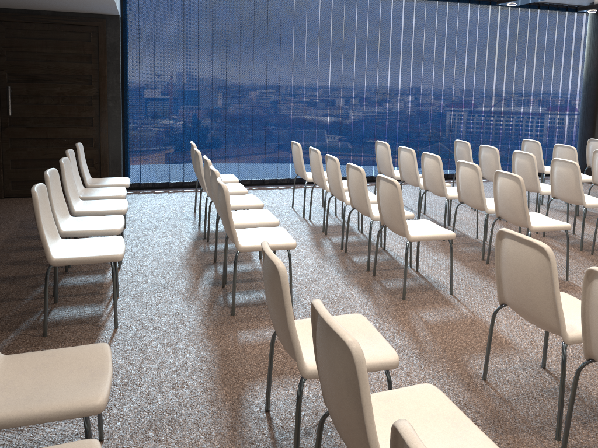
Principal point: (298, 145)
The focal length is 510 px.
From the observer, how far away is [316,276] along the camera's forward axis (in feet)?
14.0

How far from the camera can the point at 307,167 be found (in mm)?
8132

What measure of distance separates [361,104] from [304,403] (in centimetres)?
615

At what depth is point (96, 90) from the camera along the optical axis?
22.7ft

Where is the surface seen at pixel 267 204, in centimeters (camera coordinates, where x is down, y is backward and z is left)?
(79, -680, 42)

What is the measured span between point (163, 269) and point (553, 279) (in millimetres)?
3093

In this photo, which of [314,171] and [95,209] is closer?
[95,209]

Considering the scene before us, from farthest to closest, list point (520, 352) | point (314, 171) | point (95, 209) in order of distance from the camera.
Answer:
1. point (314, 171)
2. point (95, 209)
3. point (520, 352)

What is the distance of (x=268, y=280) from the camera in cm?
209

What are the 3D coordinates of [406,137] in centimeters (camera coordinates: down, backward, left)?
(-13, -862, -182)

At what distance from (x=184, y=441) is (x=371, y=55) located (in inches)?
267

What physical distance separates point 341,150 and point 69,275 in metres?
4.93

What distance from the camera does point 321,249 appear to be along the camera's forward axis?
16.3 ft

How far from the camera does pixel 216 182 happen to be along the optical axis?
408 centimetres

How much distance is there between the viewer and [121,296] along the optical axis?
3763mm

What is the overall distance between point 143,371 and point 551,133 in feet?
28.7

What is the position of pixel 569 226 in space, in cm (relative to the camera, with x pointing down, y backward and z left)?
(68, -430, -227)

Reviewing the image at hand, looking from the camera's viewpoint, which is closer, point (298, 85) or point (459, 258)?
point (459, 258)

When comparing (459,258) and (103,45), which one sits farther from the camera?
(103,45)

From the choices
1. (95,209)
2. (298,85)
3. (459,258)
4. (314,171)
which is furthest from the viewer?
(298,85)

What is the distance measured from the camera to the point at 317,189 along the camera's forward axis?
25.7 feet

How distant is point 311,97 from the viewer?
26.3ft

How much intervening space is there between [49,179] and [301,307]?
204cm
